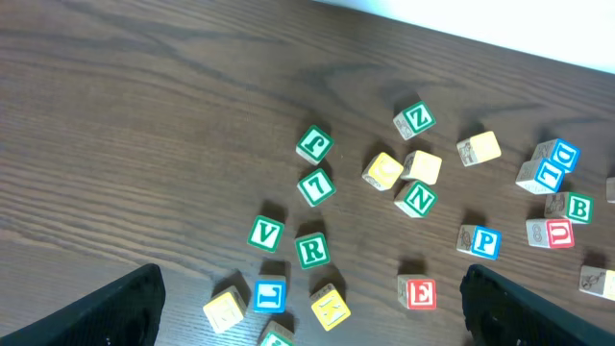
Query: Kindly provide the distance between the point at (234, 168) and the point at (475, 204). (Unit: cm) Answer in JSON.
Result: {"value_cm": 28.6}
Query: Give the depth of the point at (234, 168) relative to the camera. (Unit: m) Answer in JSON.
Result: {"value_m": 0.355}
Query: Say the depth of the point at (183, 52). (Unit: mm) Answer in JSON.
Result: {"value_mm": 370}
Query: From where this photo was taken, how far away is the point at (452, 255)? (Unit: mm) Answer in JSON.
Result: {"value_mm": 360}
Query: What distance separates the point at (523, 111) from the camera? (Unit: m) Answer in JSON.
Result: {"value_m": 0.392}
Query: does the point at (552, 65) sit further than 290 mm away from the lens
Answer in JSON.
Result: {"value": true}
